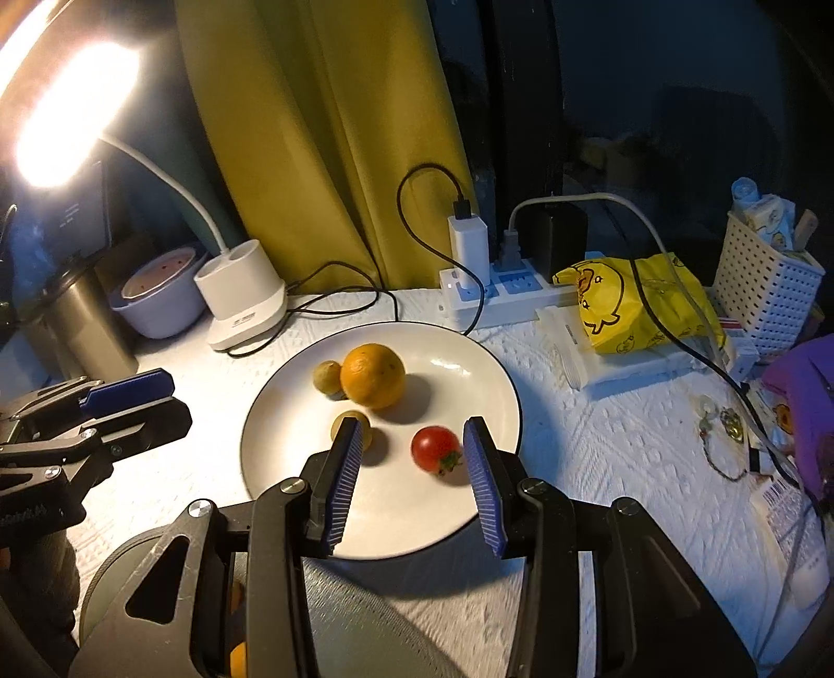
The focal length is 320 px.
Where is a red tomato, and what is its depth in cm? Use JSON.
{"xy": [436, 448], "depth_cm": 16.4}
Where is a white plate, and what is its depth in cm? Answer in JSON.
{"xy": [404, 509], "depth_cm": 16.1}
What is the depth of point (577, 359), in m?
0.210
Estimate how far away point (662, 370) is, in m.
0.194
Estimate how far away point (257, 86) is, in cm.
18.5
